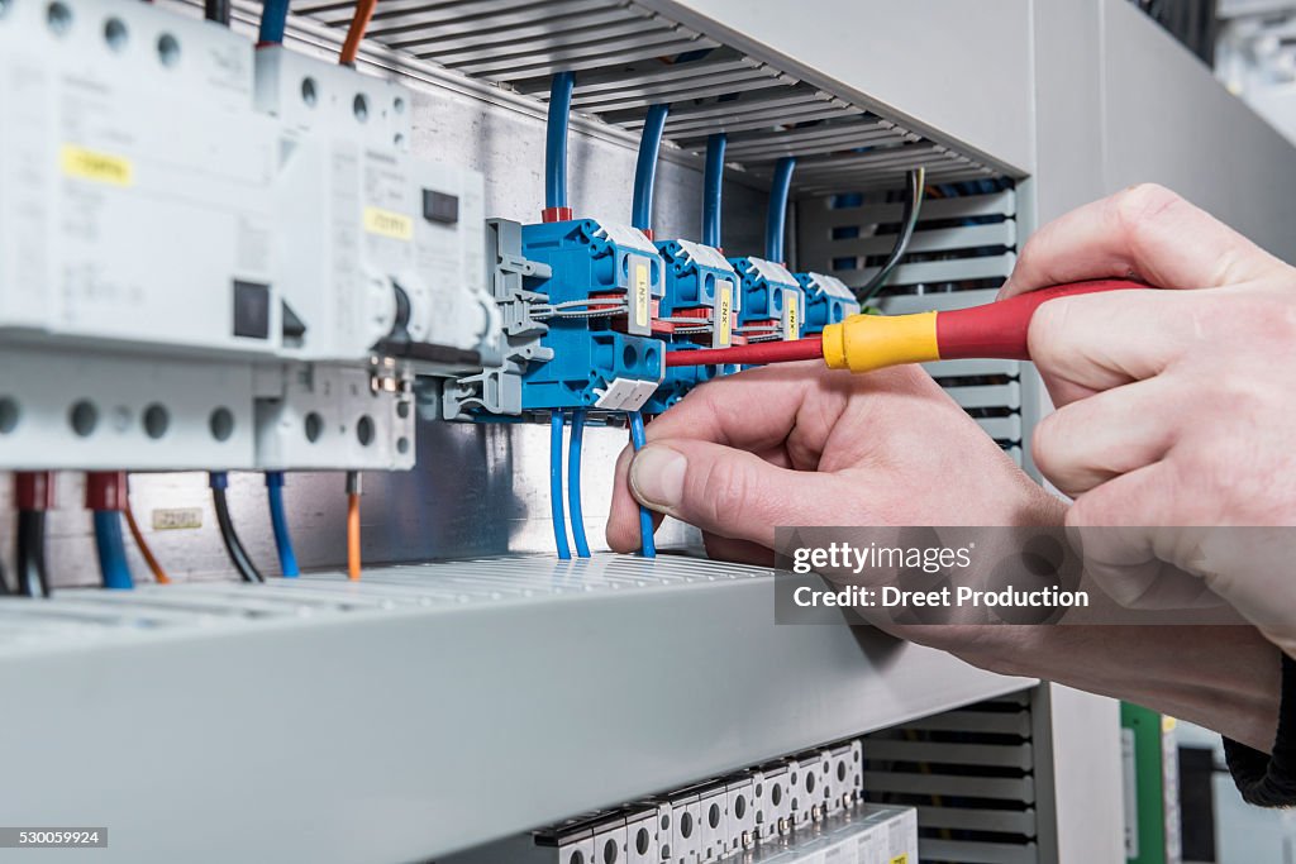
Sanity check: how long is the blue terminal block seen at x=594, y=316 really? Tell me briefly.
Approximately 6.2 centimeters.

How far is the blue cable seen at x=643, y=509 from me, looking through this camera? Answer in a sentence.
The blue cable seen at x=643, y=509 sits about 67.3 centimeters away.

Ignore everything else; how wide is the blue terminal block seen at x=594, y=316? Answer in a sentence.
I'd put it at 3.9 centimeters.

What depth does the camera see the screwdriver seen at x=908, y=334 at? Tell me briefly.
60.7 centimeters.

